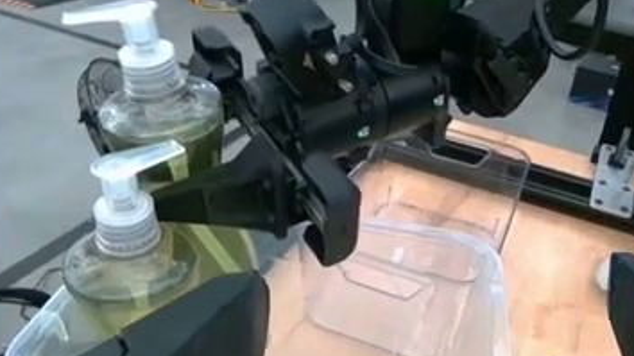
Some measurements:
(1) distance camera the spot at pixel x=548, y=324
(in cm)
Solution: Estimated at 53.3 centimetres.
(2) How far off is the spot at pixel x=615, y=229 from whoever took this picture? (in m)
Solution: It's roughly 0.666 metres from the lens.
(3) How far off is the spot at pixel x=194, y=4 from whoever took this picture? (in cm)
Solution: Depth: 420.6 centimetres.
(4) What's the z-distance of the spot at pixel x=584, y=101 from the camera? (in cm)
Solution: About 308.8 centimetres.
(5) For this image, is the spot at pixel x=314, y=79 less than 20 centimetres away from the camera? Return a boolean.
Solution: False
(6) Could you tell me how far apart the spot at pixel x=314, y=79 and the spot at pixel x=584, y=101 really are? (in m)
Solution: Looks like 3.174 metres.
